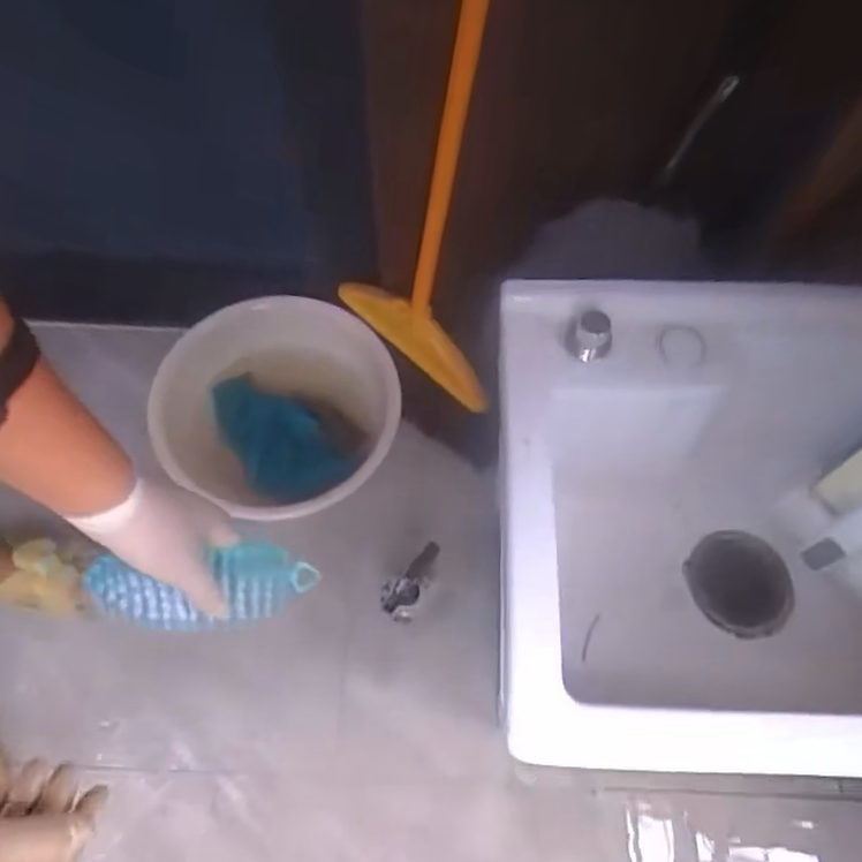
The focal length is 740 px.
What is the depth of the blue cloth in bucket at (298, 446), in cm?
97.6
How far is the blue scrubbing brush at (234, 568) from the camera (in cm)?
54.9
